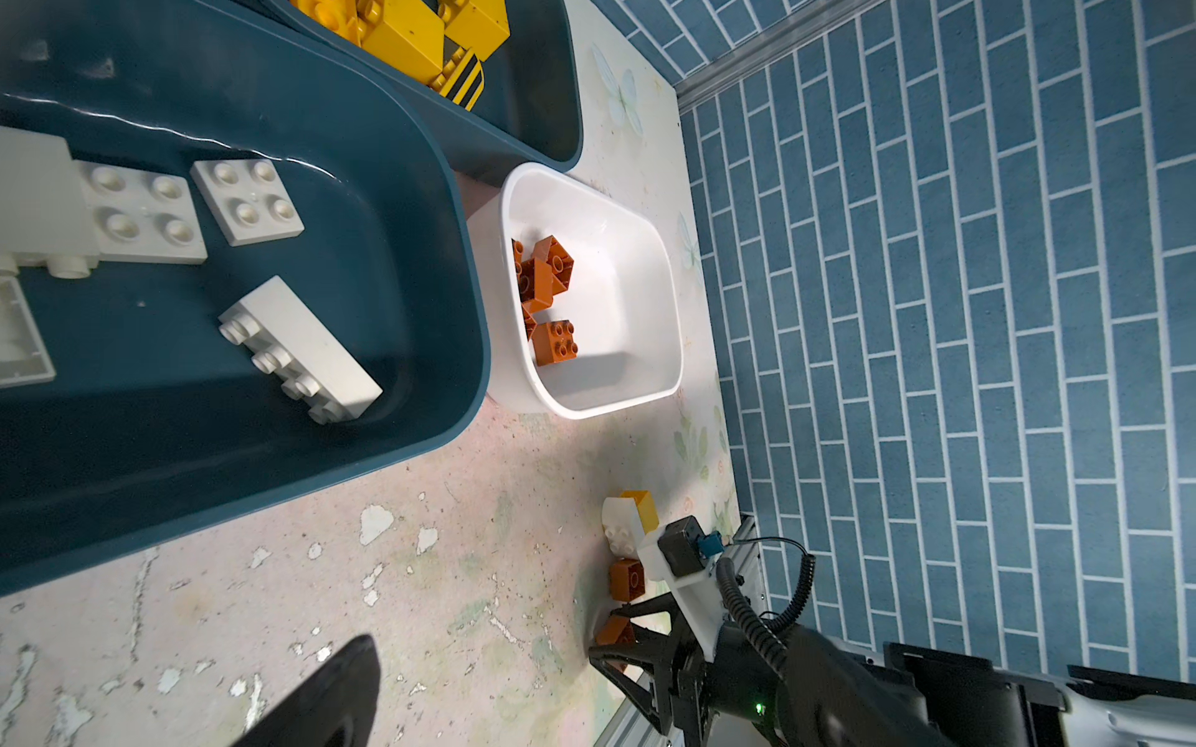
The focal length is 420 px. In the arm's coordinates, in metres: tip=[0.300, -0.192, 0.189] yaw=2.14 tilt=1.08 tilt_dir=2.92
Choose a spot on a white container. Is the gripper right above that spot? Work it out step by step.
White container: pixel (616, 302)
Going straight down, the gripper lands at: (273, 572)
Error right in the picture ≈ 0.285 m
Error up in the picture ≈ 0.227 m
Picture right, in the arm's axes = (cos(yaw), sin(yaw)) = (cos(2.14), sin(2.14)) = (-0.539, 0.842)
Picture up, in the arm's axes = (-sin(yaw), cos(yaw)) = (-0.842, -0.539)
Move = error right × picture right + error up × picture up = 0.285 × (-0.539, 0.842) + 0.227 × (-0.842, -0.539) = (-0.345, 0.118) m
Target = tip + move = (0.300, -0.192) + (-0.345, 0.118) = (-0.045, -0.074) m
Distance to move = √((-0.345)² + 0.118²) = 0.365 m
Lined up (within 0.02 m)? 0.365 ≥ 0.02, so no
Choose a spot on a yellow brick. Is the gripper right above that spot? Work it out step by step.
Yellow brick: pixel (488, 27)
Going straight down, the gripper lands at: (273, 572)
Error right in the picture ≈ 0.077 m
Error up in the picture ≈ 0.347 m
Picture right, in the arm's axes = (cos(yaw), sin(yaw)) = (cos(2.14), sin(2.14)) = (-0.539, 0.842)
Picture up, in the arm's axes = (-sin(yaw), cos(yaw)) = (-0.842, -0.539)
Move = error right × picture right + error up × picture up = 0.077 × (-0.539, 0.842) + 0.347 × (-0.842, -0.539) = (-0.334, -0.122) m
Target = tip + move = (0.300, -0.192) + (-0.334, -0.122) = (-0.034, -0.314) m
Distance to move = √((-0.334)² + (-0.122)²) = 0.356 m
Lined up (within 0.02 m)? 0.356 ≥ 0.02, so no
